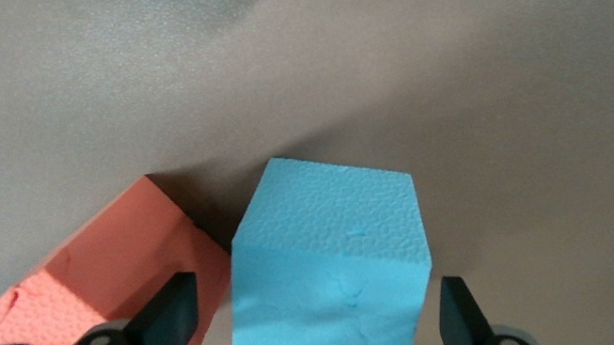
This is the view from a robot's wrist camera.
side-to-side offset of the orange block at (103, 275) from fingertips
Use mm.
For the orange block at (103, 275): 68 millimeters to the left.
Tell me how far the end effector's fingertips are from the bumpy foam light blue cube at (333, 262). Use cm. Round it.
5 centimeters.
